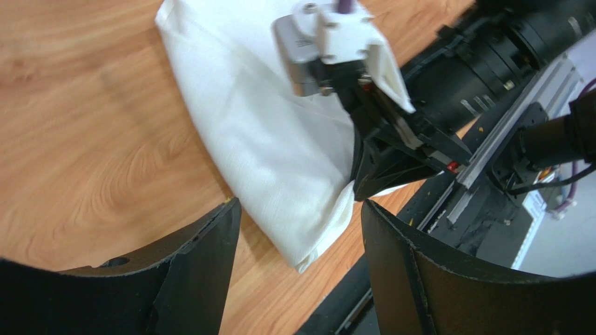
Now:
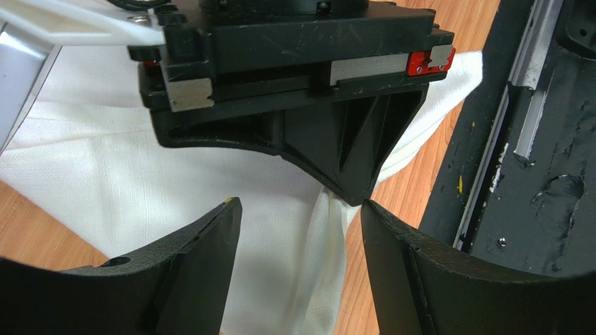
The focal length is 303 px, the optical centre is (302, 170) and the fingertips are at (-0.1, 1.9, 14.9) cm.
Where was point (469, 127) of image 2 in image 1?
[425, 194]
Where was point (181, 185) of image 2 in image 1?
[275, 126]
